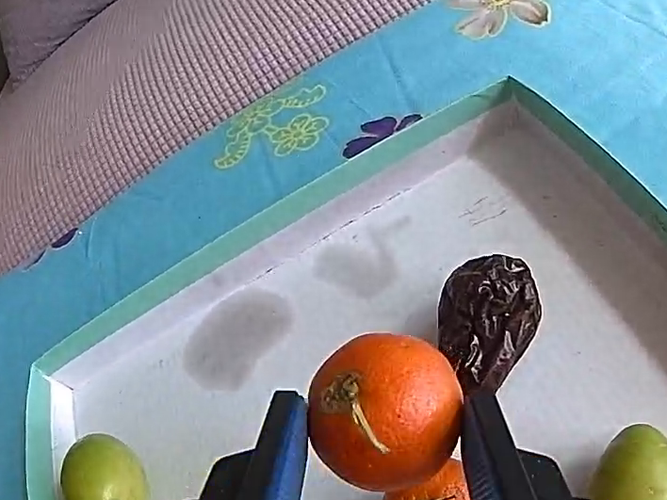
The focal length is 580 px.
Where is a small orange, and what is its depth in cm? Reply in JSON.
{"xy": [382, 400], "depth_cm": 11.3}
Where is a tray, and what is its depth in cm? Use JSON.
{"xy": [650, 332], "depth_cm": 19.7}
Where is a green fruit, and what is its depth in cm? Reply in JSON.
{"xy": [644, 476], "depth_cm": 14.0}
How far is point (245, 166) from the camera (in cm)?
33.7
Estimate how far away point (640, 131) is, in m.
0.249
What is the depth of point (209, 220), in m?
0.319
